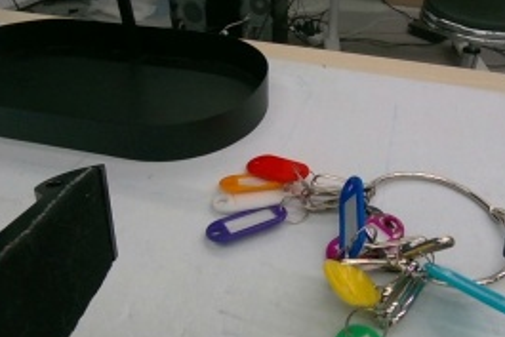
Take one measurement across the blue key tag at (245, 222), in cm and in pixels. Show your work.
True size ≈ 4.6 cm
Edges: (209, 235), (284, 210)
Apparent size = sqrt((284 - 209)^2 + (235 - 210)^2) = 79 px
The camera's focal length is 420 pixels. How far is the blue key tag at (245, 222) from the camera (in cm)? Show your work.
Distance = focal length * true size / apparent size = 420 * 4.6 / 79 = 24.5 cm
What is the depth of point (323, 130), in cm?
30.9
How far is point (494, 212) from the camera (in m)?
0.241
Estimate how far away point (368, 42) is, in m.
1.975
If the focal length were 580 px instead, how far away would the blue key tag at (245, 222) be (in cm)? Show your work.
Distance = focal length * true size / apparent size = 580 * 4.6 / 79 = 33.8 cm
